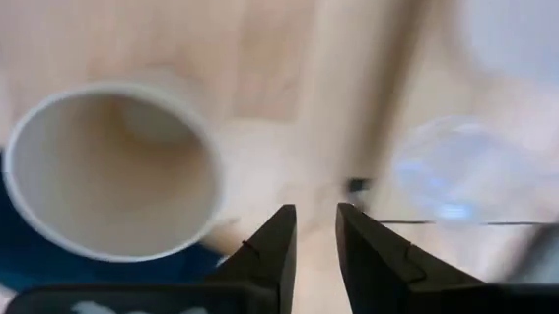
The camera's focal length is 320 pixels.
larger camera distance point column 296, row 139 or point column 130, row 97 - point column 296, row 139
point column 6, row 207 camera range - 21.6 cm
measured depth of point column 347, row 118 - 25.7 cm
distance point column 347, row 118 to point column 6, row 207 - 25.2 cm
spatial distance point column 456, row 81 to point column 446, row 200 - 10.5 cm
